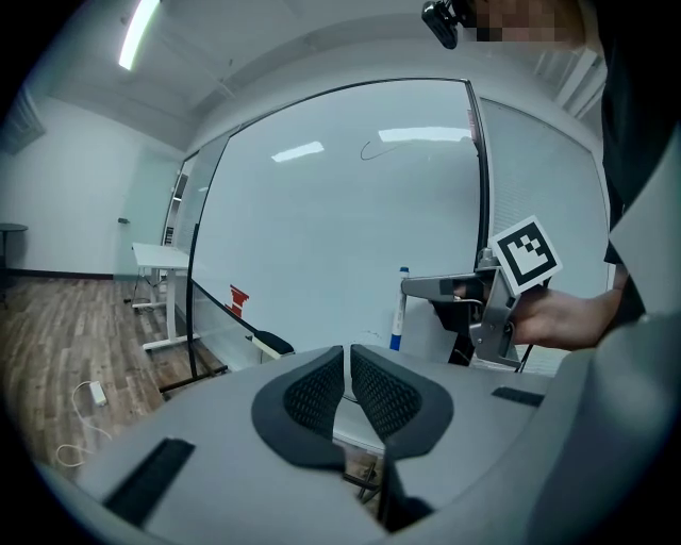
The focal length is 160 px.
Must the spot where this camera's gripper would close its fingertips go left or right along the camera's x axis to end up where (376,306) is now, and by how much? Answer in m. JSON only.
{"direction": "right", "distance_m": 0.065}

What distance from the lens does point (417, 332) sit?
0.949ft

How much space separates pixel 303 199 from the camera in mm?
422

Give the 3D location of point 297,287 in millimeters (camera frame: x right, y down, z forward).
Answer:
(-115, 49, 411)

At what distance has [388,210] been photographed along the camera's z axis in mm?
328

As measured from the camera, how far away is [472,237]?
258mm

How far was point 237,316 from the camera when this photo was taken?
51.6cm

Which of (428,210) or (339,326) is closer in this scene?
(428,210)

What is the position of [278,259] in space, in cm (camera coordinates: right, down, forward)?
(-18.2, -2.9, 44.5)

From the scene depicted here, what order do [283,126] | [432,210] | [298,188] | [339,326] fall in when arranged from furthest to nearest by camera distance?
[283,126], [298,188], [339,326], [432,210]

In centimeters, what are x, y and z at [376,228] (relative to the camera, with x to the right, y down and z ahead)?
(7.6, -8.9, 33.7)

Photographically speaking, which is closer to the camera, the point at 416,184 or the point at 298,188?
the point at 416,184

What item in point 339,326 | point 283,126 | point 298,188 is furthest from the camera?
point 283,126

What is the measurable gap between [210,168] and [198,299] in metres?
1.541

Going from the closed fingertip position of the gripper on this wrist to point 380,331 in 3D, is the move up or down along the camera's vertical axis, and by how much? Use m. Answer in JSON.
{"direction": "down", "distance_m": 0.078}

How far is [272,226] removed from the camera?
0.464 metres

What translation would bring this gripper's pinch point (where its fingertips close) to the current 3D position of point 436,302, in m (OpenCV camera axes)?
(0.135, -0.003, 0.107)

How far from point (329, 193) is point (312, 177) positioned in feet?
0.287

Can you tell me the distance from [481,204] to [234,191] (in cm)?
85.2

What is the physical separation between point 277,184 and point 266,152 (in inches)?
8.24

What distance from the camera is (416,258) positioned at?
11.86 inches

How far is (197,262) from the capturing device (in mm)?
705

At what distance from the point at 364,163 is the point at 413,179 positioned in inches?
5.07

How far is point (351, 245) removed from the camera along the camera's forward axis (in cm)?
35.7

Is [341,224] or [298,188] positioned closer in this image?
[341,224]

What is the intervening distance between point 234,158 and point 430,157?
884 millimetres

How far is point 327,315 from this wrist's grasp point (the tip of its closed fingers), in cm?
27.0
